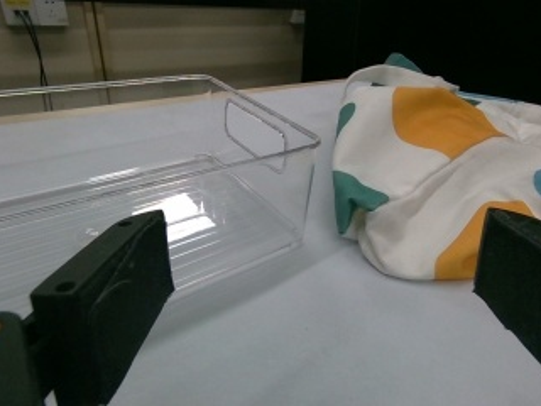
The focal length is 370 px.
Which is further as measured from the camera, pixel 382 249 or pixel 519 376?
pixel 382 249

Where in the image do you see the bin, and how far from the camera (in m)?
[139, 195], 0.174 m

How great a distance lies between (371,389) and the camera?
17.3cm

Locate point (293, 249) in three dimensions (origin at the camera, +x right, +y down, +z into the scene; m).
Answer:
(0.016, 0.032, 0.254)

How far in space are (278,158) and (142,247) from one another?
13.4cm

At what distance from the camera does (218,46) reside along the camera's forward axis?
1.53 m

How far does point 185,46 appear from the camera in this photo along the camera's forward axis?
1442 millimetres

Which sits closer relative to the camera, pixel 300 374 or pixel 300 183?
pixel 300 374

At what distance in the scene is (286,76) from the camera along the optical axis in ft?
6.07

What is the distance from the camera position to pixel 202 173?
18.7 cm

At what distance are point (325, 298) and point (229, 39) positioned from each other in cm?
153.7

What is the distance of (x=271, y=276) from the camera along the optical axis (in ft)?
0.76

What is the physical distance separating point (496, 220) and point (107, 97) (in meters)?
0.28

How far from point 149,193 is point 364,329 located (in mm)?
135

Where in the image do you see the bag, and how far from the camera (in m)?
(470, 170), 0.295 m

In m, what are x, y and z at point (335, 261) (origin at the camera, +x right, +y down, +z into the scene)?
(0.044, 0.039, 0.246)

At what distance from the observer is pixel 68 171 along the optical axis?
0.32m

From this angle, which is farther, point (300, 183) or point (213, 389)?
point (300, 183)

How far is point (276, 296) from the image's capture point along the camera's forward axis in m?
0.22
